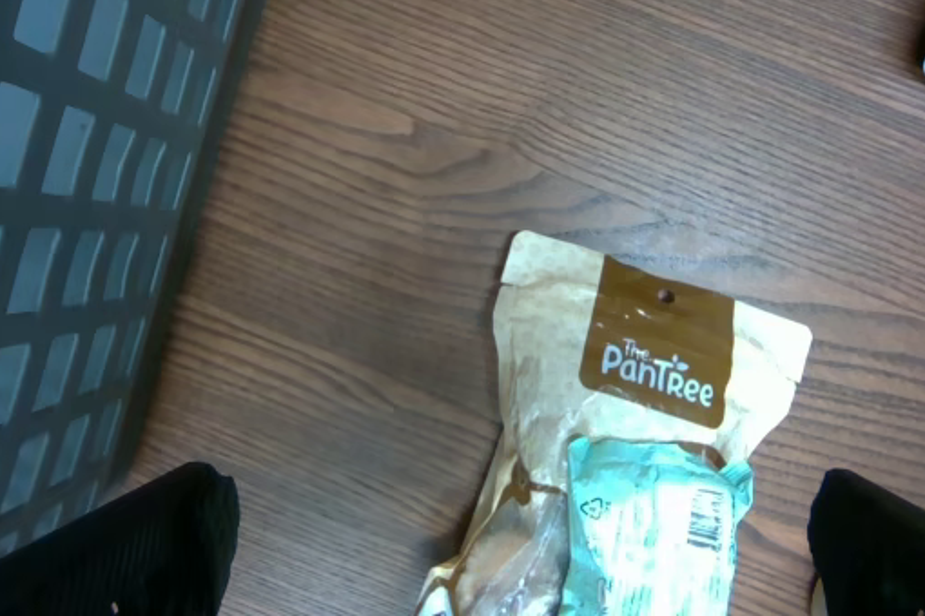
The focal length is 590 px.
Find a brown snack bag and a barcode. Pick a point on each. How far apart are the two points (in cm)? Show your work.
Brown snack bag: pixel (644, 361), depth: about 25.8 cm
Barcode: pixel (710, 499), depth: about 23.8 cm
Difference across the image: about 5.8 cm
Depth difference = 25.8 - 23.8 = 2.0 cm
Distance = sqrt(difference across the image^2 + depth difference^2) = sqrt(5.8^2 + 2.0^2) = 6.1 cm
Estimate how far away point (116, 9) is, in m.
0.172
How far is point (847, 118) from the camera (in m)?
0.285
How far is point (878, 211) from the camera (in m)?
0.287
